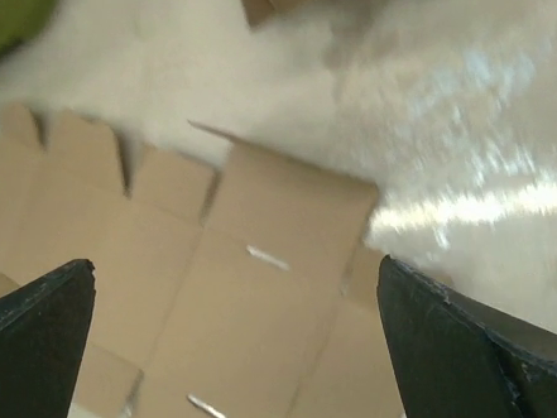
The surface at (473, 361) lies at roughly 9.1 cm from the camera.
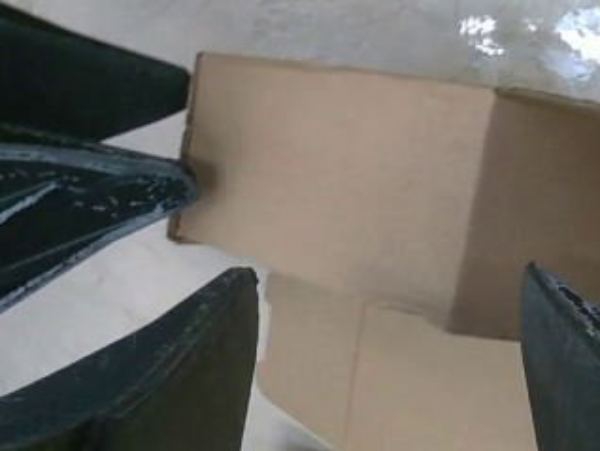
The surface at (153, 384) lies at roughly 9.1 cm from the camera.
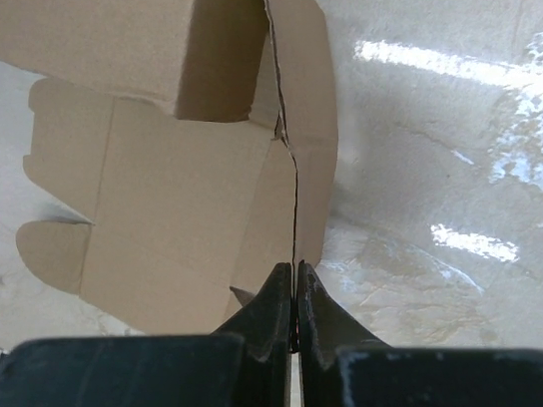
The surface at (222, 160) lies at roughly 22.0 cm from the camera.
